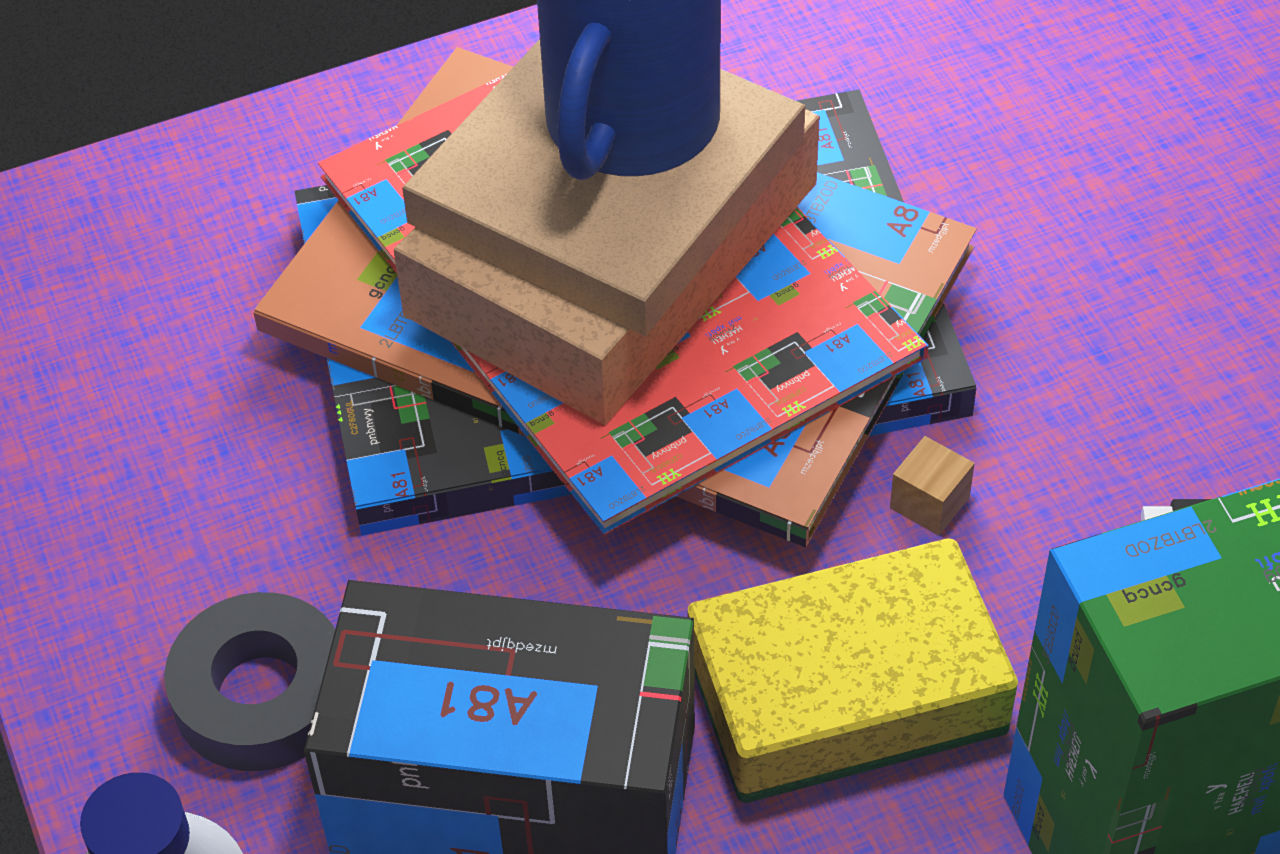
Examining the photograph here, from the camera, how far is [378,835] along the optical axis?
88.4 centimetres

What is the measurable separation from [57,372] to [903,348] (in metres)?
0.348

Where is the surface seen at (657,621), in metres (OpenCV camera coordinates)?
(0.006, 0.067, 0.871)

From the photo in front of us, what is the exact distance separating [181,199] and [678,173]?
0.838 feet

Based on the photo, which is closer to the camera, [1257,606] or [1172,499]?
[1257,606]

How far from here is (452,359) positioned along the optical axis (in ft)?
3.283

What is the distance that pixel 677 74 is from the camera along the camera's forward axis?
92.3 centimetres

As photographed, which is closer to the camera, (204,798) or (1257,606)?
(1257,606)

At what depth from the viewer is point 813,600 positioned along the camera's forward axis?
3.027 ft

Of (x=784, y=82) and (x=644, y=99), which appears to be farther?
(x=784, y=82)

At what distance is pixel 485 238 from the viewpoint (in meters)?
0.952

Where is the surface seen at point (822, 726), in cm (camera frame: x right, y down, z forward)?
(6.4, 10.6, 89.0)

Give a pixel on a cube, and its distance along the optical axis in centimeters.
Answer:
(931, 485), 96.9 centimeters

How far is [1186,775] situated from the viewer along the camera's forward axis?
78.7cm

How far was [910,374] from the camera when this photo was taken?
1.007 m

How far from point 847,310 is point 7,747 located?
1.191 feet

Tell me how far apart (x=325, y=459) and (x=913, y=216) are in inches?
10.27

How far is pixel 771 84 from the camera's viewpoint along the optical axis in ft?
3.718
